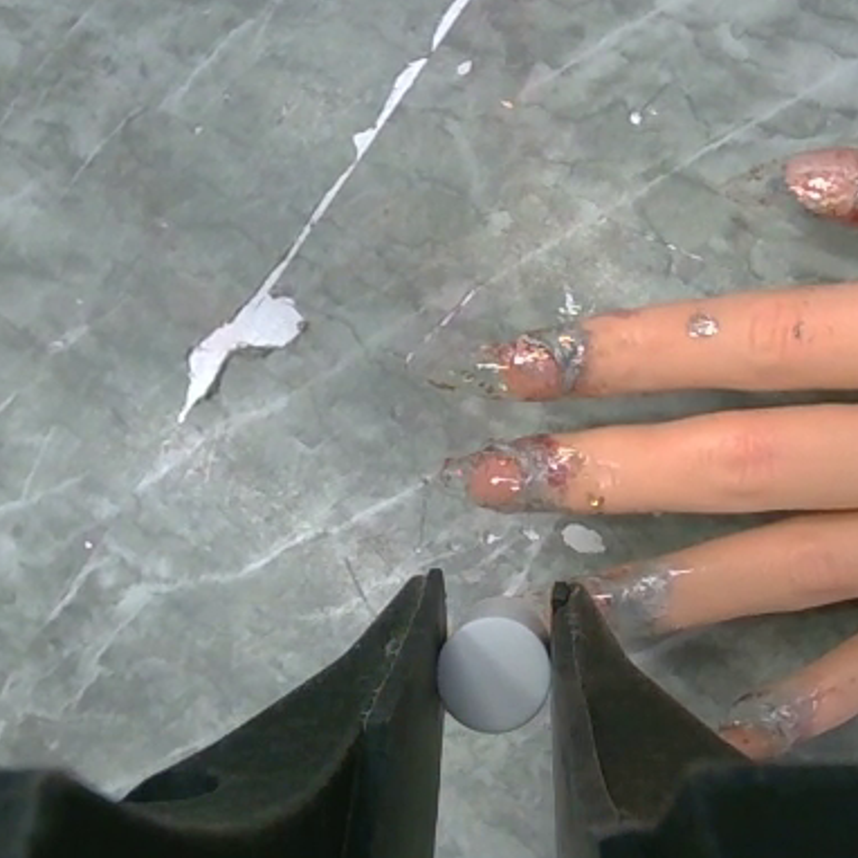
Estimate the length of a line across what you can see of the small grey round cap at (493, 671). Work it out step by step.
Real size ≈ 1.7 cm
Edge pixels: (493, 612), (493, 731)
Apparent size = 731 − 612 = 119 px
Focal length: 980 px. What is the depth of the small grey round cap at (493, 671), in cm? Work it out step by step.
Depth = focal length × real size / apparent size = 980 × 1.7 / 119 = 14.0 cm
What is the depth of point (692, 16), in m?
0.185
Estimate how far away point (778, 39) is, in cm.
18.2
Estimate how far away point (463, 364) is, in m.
0.196
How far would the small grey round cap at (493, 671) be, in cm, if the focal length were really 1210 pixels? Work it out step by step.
Depth = focal length × real size / apparent size = 1210 × 1.7 / 119 = 17.3 cm
